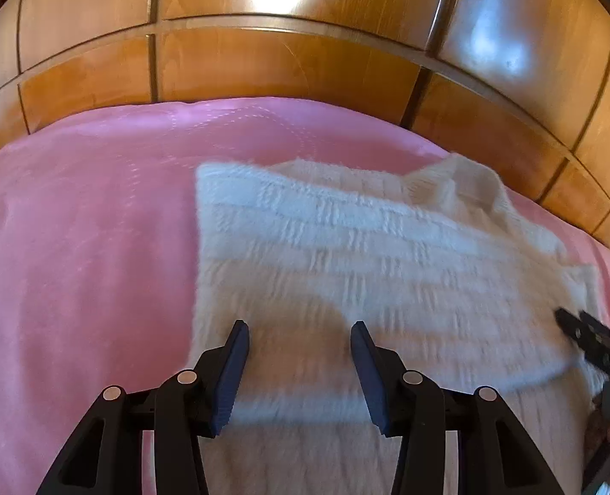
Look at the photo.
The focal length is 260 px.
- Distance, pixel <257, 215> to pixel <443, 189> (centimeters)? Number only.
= 16
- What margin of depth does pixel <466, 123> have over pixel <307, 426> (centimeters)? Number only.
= 23
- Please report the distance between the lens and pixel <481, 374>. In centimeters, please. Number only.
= 12
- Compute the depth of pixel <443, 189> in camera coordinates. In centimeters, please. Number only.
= 20
